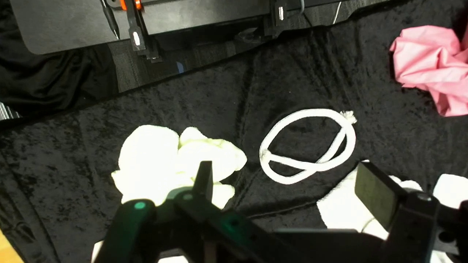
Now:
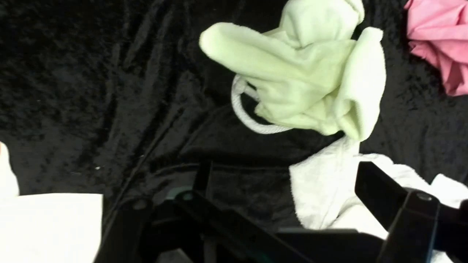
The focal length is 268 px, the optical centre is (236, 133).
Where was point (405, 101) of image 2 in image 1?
[404, 124]
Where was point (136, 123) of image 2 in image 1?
hidden
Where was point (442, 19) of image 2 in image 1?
[423, 63]
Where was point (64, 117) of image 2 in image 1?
hidden
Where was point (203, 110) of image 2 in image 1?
[242, 178]
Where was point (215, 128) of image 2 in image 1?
[254, 188]
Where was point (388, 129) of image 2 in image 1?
[392, 151]
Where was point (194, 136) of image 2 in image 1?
[239, 197]
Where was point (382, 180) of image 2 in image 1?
on the gripper
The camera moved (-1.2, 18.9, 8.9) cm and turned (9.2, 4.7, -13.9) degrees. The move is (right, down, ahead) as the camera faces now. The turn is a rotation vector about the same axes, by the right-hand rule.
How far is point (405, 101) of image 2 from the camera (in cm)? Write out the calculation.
In image 1: (404, 124)
Lens distortion: small
With the camera's turn undone = (404, 124) rotated by (-9.2, -4.7, 13.9) degrees = (370, 203)
Parallax in y = 203 − 101 = 102 px
Pixels from centre = 203 − 133 = 70 px
Depth = (focal length × move down − pixels from centre × move ahead) ÷ parallax = (268 × 18.9 − 70 × 8.9) ÷ 102 = (5065.2 − 623) ÷ 102 = 4442.2 ÷ 102 = 43.6 cm
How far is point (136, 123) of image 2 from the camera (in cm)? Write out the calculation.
In image 1: hidden, so can't triangulate
Depth by eye ≈ 37.6 cm
